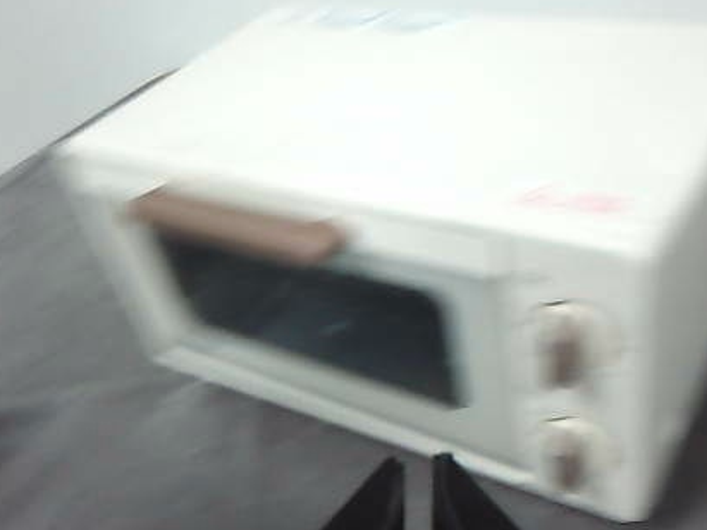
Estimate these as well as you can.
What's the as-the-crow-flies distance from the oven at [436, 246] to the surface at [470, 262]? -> 1.8 cm
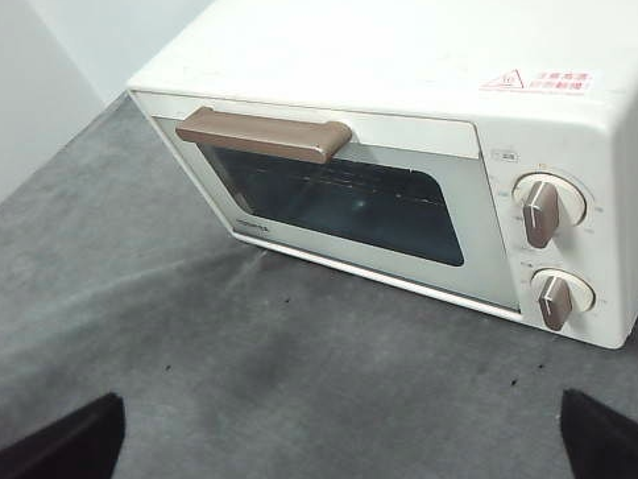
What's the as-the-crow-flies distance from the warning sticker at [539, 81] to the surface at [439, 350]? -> 22.4 cm
